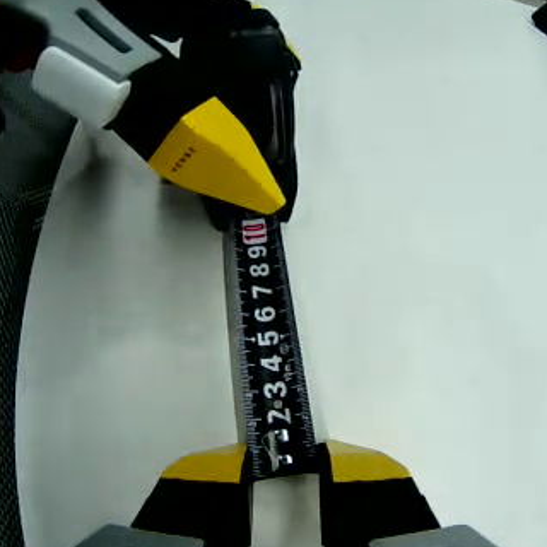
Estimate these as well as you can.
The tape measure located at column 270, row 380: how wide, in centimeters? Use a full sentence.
The tape measure located at column 270, row 380 is roughly 2.2 centimeters across.
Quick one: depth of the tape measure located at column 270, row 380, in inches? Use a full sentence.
The tape measure located at column 270, row 380 sits 4.9 inches from the camera.
